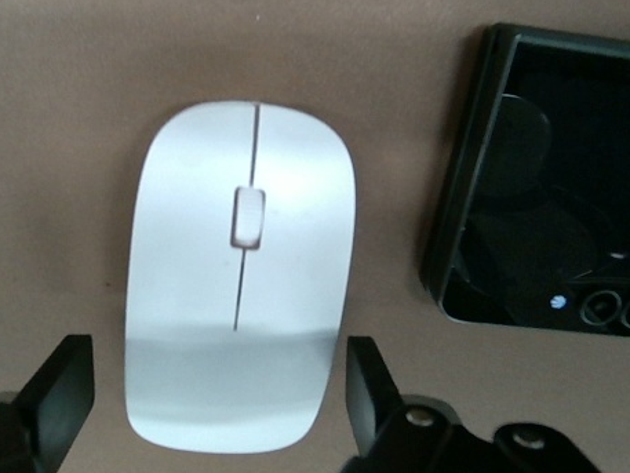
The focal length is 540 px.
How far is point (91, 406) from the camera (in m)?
0.157
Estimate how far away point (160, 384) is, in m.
0.147
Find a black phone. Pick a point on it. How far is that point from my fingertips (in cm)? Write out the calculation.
Where the fingertips would meet: pixel (218, 376), depth ≈ 16.4 cm
Black phone: pixel (561, 226), depth ≈ 14.7 cm
Ahead = object depth - fingertip depth = 14.7 - 16.4 = -1.7 cm
Right of the fingertips ≈ 9.6 cm
Down from the fingertips ≈ -4.8 cm
Straight-line distance = √(ahead² + right² + down²) = √((-1.7)² + 9.6² + (-4.8)²) = 10.9 cm
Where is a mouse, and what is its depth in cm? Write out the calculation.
Position in the image: (240, 254)
Edge pixels: (128, 267), (344, 289)
Size in pixels = √((344 - 128)² + (289 - 267)²) = 217 px
Physical size ≈ 5.6 cm
Distance = focal length · physical size / size in pixels = 540 · 5.6 / 217 = 13.9 cm
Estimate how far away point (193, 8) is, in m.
0.135
